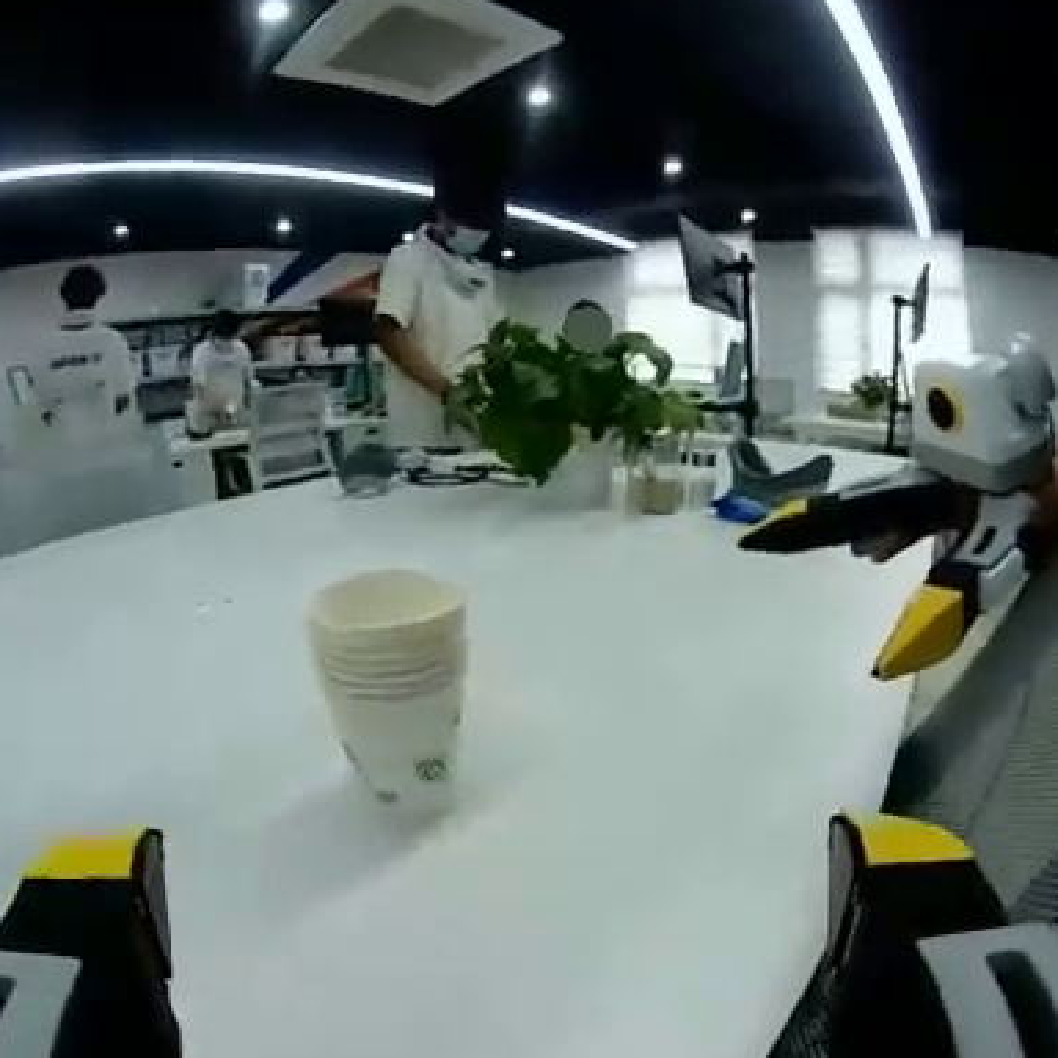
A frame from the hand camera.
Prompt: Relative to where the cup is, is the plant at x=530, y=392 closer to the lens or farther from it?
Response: Farther.

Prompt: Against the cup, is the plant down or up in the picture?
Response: Up.

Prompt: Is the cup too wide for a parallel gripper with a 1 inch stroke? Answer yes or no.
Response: Yes.

